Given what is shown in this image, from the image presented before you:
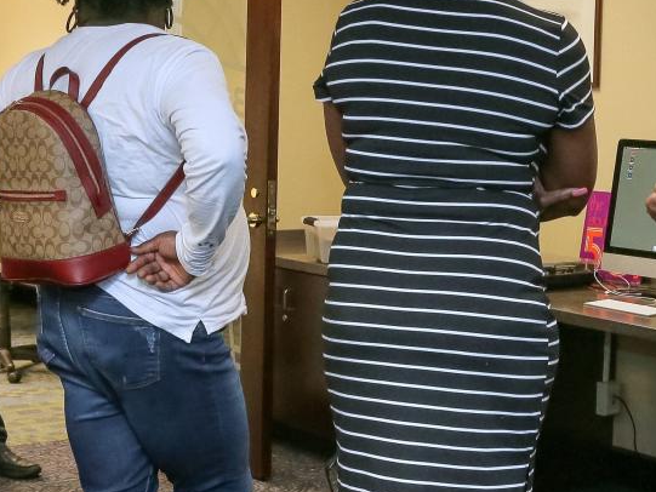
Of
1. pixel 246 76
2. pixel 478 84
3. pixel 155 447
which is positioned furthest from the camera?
pixel 246 76

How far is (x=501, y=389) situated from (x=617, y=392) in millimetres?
2840

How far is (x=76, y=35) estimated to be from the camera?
2.28m

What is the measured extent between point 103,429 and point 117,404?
0.05m

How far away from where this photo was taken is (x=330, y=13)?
19.2 feet

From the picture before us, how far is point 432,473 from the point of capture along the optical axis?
1969 mm

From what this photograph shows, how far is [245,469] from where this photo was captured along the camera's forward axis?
2433 millimetres

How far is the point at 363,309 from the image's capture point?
1.98m

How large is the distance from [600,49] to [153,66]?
10.0 feet

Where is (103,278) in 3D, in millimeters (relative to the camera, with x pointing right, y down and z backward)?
(-357, 51, -2200)

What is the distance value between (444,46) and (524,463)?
60 centimetres

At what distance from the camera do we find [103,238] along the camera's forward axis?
2185 mm

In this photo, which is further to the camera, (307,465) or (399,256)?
(307,465)

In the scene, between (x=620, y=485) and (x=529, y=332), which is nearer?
(x=529, y=332)

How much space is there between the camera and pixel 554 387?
479 centimetres

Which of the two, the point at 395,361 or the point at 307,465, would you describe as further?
the point at 307,465

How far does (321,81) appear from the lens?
6.89 ft

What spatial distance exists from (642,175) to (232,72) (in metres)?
1.39

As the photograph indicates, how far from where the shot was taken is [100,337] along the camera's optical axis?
88.5 inches

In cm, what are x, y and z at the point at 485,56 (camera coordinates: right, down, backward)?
(21, -26, -193)

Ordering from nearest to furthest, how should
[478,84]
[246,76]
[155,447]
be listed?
[478,84] → [155,447] → [246,76]

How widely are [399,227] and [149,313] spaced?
1.60 ft

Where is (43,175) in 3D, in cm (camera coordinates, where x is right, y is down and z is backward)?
(-45, -11, -217)
